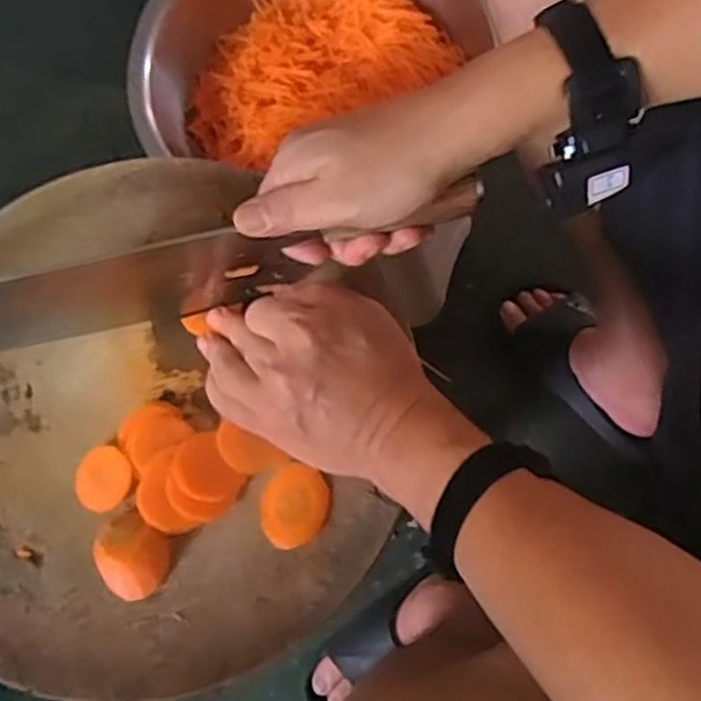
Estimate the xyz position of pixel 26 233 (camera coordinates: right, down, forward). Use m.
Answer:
(-0.214, -0.079, 0.525)

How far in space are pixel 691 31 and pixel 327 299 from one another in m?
0.23

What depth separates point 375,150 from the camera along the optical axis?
35.5 centimetres

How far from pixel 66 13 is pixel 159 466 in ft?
2.95

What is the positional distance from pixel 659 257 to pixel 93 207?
41.1cm

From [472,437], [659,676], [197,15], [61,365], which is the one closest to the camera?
[659,676]

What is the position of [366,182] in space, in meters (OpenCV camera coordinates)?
(0.010, -0.081, 0.355)

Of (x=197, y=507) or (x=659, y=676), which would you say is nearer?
(x=659, y=676)

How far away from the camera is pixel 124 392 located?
0.49 meters

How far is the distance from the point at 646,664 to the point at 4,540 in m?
0.39

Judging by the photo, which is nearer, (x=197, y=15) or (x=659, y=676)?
(x=659, y=676)

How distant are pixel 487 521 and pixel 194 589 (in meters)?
0.20

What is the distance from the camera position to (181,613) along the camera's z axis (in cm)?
44.3

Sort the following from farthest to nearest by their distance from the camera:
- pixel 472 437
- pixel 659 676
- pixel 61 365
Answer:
pixel 61 365, pixel 472 437, pixel 659 676

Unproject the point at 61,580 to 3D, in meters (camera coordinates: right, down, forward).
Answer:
(-0.169, 0.138, 0.459)

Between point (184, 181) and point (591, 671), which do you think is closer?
point (591, 671)

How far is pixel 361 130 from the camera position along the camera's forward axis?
0.36m

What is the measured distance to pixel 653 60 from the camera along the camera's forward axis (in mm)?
337

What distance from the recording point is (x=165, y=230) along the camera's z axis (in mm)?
511

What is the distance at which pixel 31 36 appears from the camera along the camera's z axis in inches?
43.48

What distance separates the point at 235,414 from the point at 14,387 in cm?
15.8

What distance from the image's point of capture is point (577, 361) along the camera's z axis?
0.78 meters

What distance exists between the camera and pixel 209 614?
0.44m
